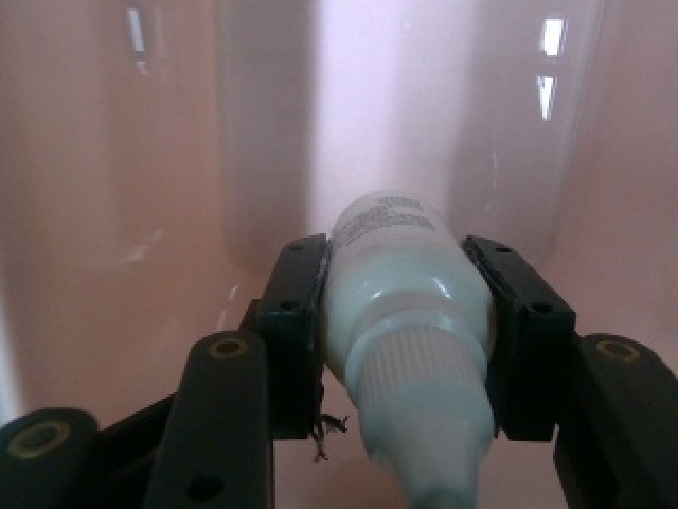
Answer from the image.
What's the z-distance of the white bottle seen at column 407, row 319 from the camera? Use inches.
3 in
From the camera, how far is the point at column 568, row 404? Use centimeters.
7 cm
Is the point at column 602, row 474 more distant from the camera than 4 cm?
Yes
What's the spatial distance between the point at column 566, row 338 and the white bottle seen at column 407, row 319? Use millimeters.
26 mm
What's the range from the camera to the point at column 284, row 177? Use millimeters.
187 mm
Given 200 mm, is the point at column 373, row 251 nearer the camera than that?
Yes
